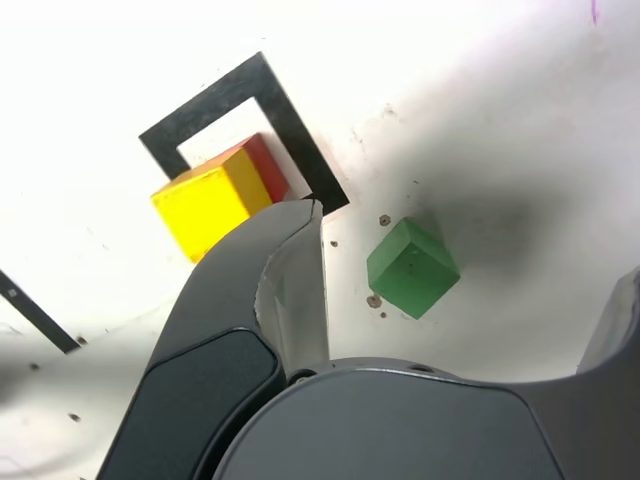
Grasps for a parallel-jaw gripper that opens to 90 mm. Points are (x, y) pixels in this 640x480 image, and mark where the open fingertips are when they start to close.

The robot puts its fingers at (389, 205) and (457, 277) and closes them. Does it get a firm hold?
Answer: Yes

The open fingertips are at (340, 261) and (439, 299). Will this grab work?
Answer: Yes

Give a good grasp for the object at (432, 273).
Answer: [[361, 295], [448, 209]]

